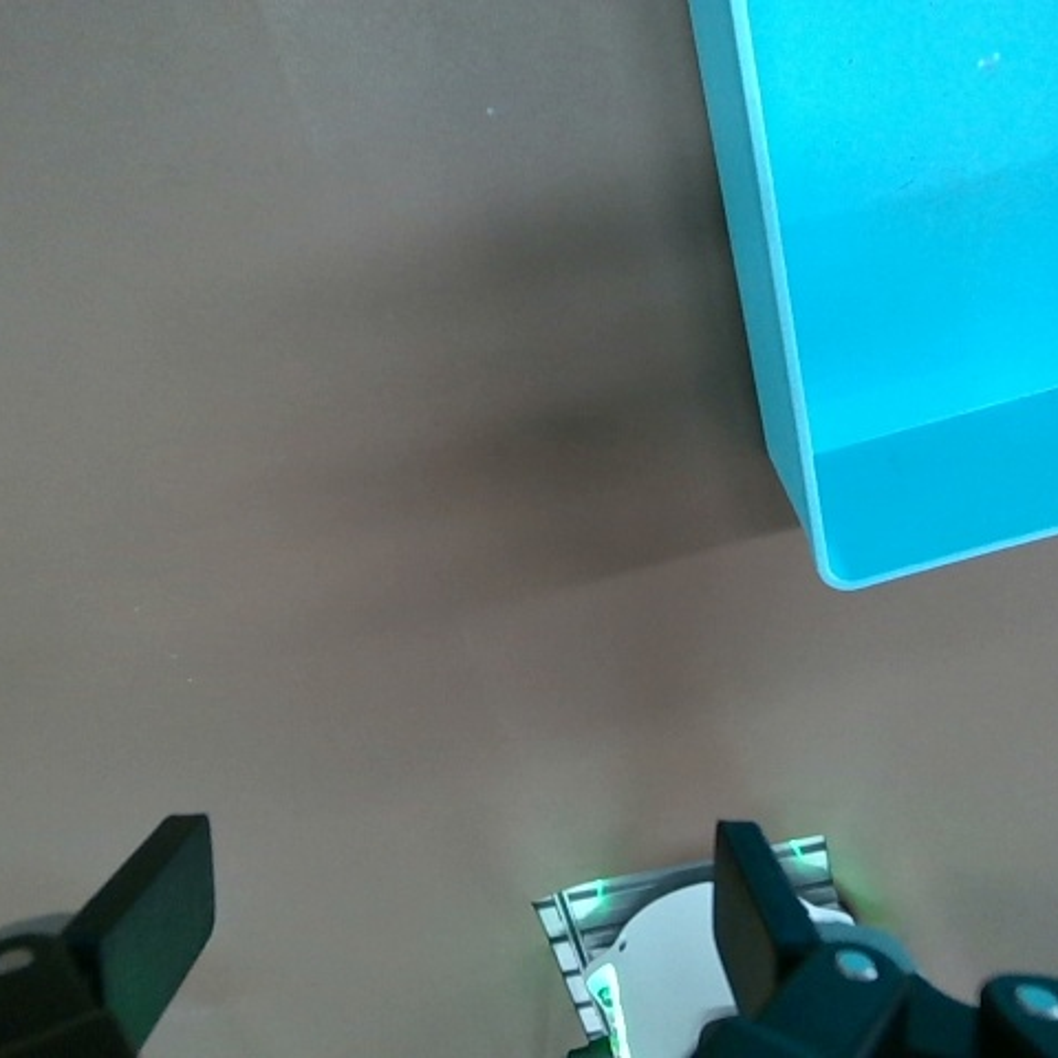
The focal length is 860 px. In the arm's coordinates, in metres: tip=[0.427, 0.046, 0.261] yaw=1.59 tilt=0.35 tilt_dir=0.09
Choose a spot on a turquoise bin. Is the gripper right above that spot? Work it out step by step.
Turquoise bin: at (975, 188)
Spot straight below the gripper: (483, 407)
Offset right in the picture ≈ 0.213 m
Offset up in the picture ≈ 0.095 m
Picture right, in the arm's axes = (cos(yaw), sin(yaw)) = (cos(1.59), sin(1.59)) = (-0.019, 1.000)
Picture up, in the arm's axes = (-sin(yaw), cos(yaw)) = (-1.000, -0.019)
Move = offset right × picture right + offset up × picture up = 0.213 × (-0.019, 1.000) + 0.095 × (-1.000, -0.019) = (-0.099, 0.211) m
Goal = tip + move = (0.427, 0.046) + (-0.099, 0.211) = (0.328, 0.257) m
Distance to move = √((-0.099)² + 0.211²) = 0.233 m
Lined up (within 0.02 m)? 0.233 ≥ 0.02, so no
